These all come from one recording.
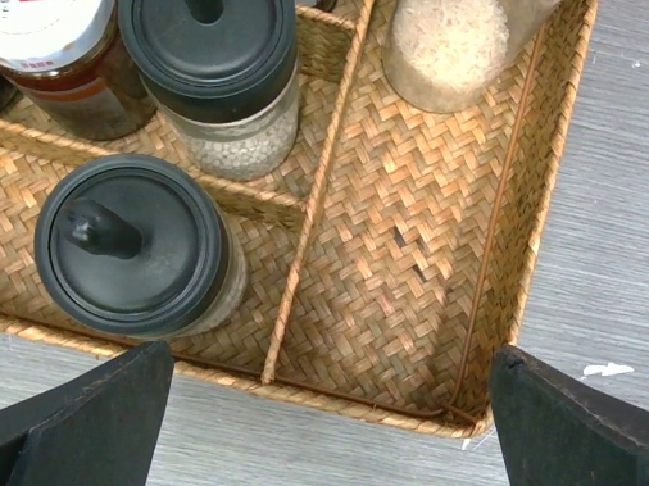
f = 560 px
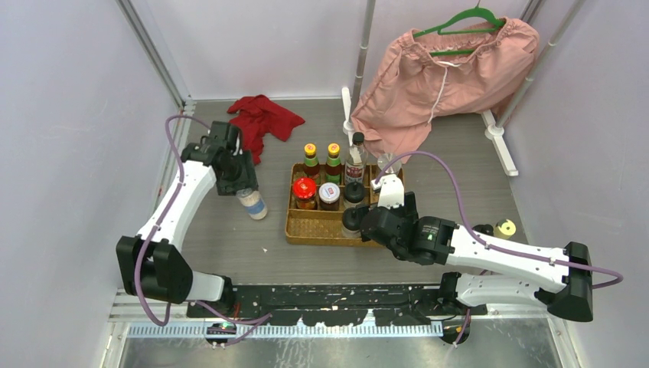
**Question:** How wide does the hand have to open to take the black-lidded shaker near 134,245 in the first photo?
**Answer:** 6.2 centimeters.

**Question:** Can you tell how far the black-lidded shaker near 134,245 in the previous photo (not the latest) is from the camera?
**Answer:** 17.2 centimeters.

